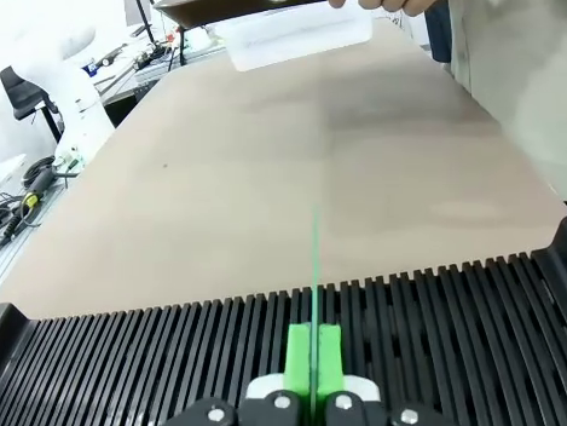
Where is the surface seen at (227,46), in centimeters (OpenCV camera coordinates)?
(-11.4, -33.3, 82.1)

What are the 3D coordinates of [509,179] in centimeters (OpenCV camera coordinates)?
(19.6, -3.1, 34.1)

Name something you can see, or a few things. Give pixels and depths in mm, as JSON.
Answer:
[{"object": "rack", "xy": [139, 379], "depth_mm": 251}]

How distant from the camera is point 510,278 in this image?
0.24 m

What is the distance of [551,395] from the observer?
0.17 metres

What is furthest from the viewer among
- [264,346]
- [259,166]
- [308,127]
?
[308,127]

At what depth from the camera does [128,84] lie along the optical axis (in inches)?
83.98

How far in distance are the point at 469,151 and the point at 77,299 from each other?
404 millimetres

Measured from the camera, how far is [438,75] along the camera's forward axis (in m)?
0.59

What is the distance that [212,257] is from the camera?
37.0 centimetres

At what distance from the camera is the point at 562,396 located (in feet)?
0.56

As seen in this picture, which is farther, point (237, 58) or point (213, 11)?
point (237, 58)

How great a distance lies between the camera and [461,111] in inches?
18.56

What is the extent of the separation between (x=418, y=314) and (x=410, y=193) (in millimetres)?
151

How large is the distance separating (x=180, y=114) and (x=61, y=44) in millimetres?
453

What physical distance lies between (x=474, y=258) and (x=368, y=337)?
0.10m

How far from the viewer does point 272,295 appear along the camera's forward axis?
0.928ft

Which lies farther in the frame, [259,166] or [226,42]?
[226,42]
